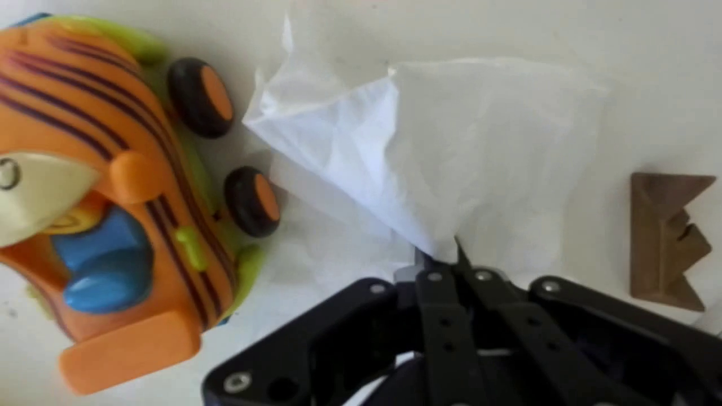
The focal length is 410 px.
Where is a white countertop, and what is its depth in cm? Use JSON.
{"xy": [660, 50], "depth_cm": 16.0}
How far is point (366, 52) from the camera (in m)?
0.160
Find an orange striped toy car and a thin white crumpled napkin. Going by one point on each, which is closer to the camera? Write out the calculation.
Orange striped toy car: pixel (141, 186), depth ≈ 12.5 cm
Thin white crumpled napkin: pixel (496, 140), depth ≈ 15.7 cm
Comparison: 12.5 < 15.7
Closer to the camera: orange striped toy car
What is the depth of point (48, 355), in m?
0.207
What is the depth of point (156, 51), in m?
0.152
